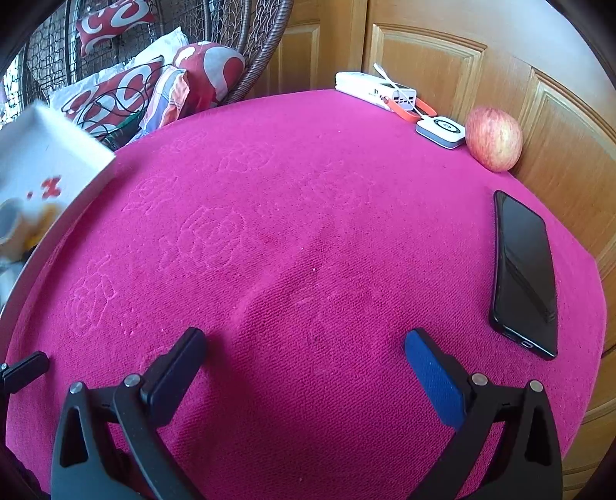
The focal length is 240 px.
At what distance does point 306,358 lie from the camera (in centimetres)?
9.7

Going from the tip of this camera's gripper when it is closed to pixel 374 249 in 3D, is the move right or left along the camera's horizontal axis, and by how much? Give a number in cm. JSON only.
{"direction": "right", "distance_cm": 4.0}

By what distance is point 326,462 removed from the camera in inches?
2.63

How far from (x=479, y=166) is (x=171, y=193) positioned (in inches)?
12.35

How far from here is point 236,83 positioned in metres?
0.31

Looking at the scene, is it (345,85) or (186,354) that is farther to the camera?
(345,85)

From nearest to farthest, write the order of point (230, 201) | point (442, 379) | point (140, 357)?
point (442, 379)
point (140, 357)
point (230, 201)

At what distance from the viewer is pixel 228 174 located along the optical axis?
0.19m

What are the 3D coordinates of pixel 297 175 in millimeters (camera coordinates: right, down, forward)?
(-7, -67, 183)

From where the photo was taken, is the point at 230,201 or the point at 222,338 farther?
the point at 230,201

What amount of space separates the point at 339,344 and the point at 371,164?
15.6 centimetres

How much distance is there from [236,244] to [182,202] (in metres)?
0.07

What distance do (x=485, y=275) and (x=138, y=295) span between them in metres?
0.21

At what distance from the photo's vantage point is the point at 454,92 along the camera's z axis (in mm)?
239

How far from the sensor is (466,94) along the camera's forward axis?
0.23 metres

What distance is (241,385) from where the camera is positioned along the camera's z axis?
3.44 inches

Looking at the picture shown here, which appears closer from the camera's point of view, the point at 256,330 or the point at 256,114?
the point at 256,330

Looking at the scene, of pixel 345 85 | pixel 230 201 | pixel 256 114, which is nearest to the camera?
pixel 230 201

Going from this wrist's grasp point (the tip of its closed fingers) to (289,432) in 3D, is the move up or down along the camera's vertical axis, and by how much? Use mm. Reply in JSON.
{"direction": "down", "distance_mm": 32}

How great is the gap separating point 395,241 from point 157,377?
143mm

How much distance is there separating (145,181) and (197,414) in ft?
0.70

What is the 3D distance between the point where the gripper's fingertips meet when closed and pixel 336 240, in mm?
52

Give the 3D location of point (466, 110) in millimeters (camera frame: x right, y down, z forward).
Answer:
(242, -224, 242)

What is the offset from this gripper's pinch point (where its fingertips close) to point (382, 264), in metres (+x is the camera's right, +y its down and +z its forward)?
(0.043, -0.034, 0.003)

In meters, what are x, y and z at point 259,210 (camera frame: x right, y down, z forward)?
(-0.032, -0.034, 0.160)

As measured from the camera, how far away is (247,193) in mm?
171

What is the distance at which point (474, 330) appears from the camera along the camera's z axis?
10.0 centimetres
